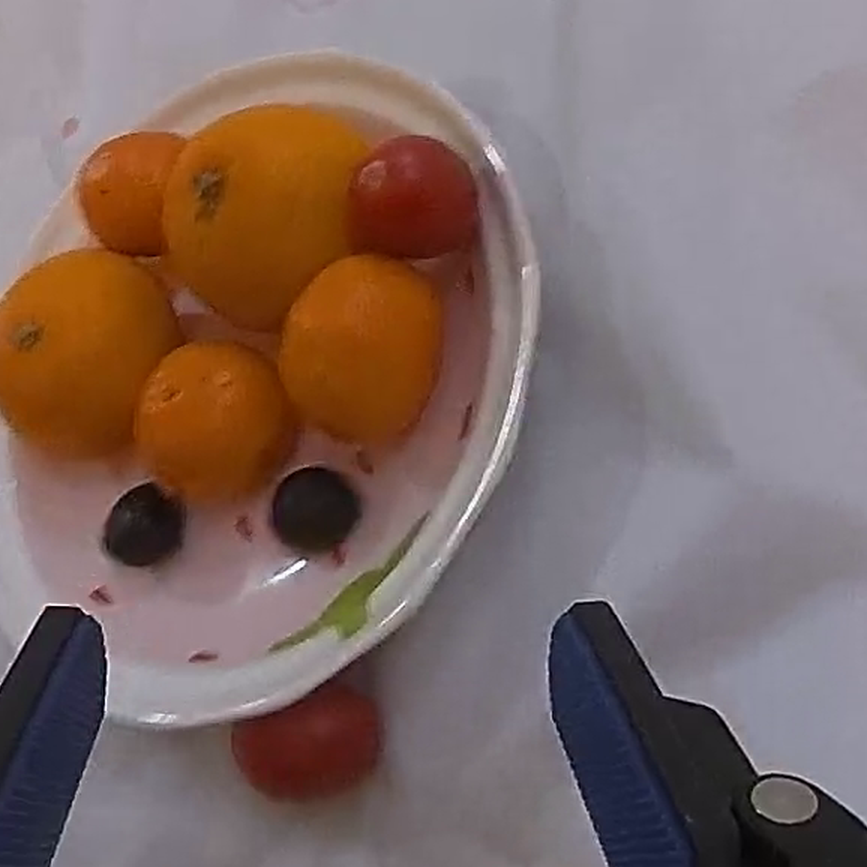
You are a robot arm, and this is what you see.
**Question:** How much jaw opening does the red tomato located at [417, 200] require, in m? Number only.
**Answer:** 0.030

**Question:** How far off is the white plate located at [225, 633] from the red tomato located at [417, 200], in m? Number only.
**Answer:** 0.122

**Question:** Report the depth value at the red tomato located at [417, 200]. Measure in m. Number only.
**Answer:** 0.211

